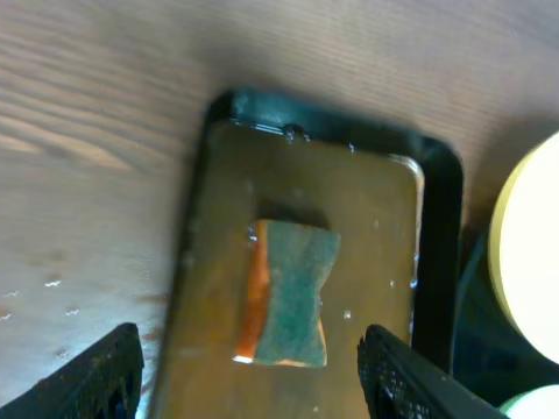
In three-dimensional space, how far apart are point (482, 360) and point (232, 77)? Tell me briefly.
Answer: 28.9 cm
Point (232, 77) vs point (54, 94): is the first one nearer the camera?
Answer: No
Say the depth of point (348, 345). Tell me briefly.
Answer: Close to 27.4 cm.
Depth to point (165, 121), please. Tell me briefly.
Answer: About 26.6 cm.
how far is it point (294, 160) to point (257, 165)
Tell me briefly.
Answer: Estimated: 2.8 cm.
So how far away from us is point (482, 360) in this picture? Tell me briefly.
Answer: Roughly 30.0 cm.
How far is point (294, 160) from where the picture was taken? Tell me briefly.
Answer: Approximately 28.4 cm.
